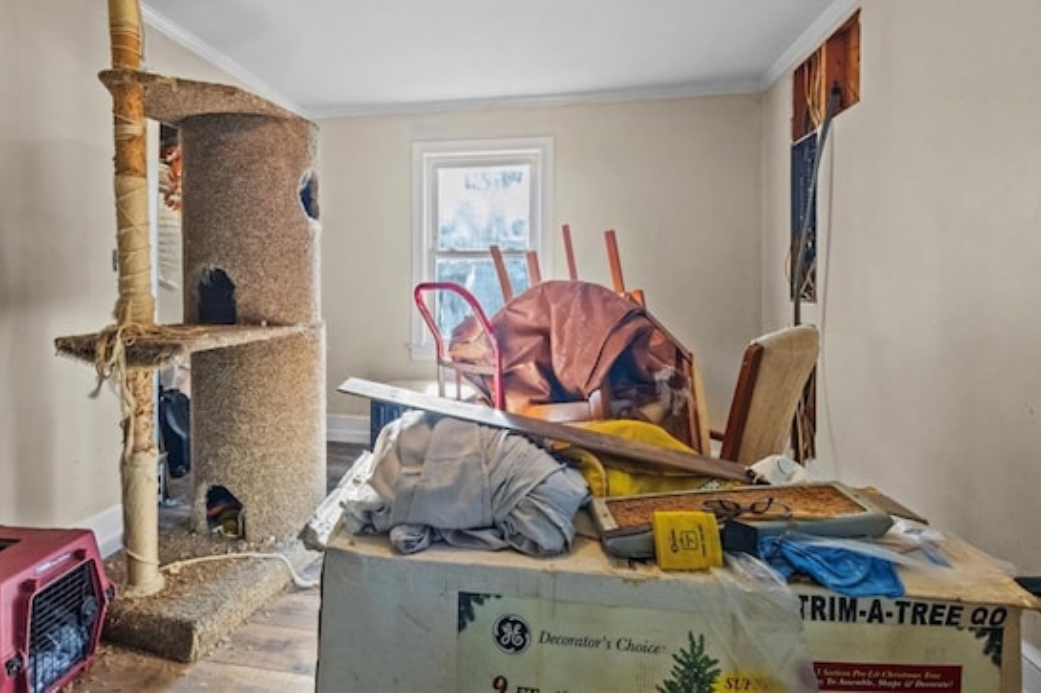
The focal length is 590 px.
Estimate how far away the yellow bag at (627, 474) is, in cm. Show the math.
Opposite edges: (550, 446), (709, 481)
Physical span ~ 36.3 cm
Span in pixels = sqrt((709 - 550)**2 + (481 - 446)**2) = 163 px
Depth = focal length * physical span / span in pixels = 590 * 36.3 / 163 = 131.4 cm
